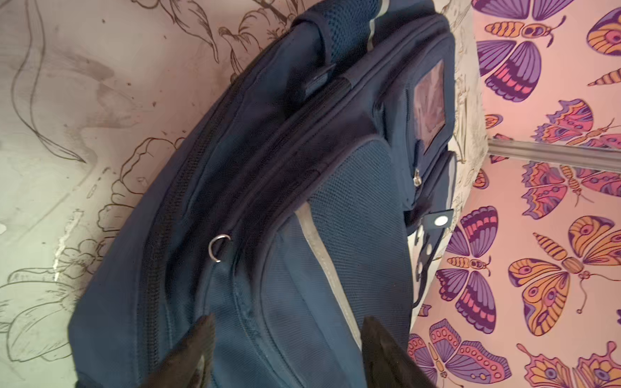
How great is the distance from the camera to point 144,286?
4.29 inches

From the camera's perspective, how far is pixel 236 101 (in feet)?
0.435

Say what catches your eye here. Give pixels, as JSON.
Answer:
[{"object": "metal zip ring", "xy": [218, 247]}]

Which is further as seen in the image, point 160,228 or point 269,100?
point 269,100

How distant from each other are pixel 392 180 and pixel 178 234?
155mm

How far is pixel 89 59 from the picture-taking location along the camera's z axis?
0.367 feet

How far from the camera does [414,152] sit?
0.234 metres

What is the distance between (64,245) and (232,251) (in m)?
0.101

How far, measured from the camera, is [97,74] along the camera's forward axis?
116 millimetres

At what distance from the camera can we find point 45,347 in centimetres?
12.7

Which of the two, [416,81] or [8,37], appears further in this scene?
[416,81]

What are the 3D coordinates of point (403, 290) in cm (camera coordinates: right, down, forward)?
(9.0, 8.8, 24.2)

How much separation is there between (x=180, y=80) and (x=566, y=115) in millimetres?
817

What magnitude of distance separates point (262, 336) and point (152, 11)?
0.586 ft

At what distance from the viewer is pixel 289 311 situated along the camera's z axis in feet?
0.433

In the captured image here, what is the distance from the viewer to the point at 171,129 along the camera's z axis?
14.8 centimetres

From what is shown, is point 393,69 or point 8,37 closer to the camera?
point 8,37

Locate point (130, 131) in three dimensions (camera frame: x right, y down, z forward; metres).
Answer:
(-0.108, -0.035, 0.132)
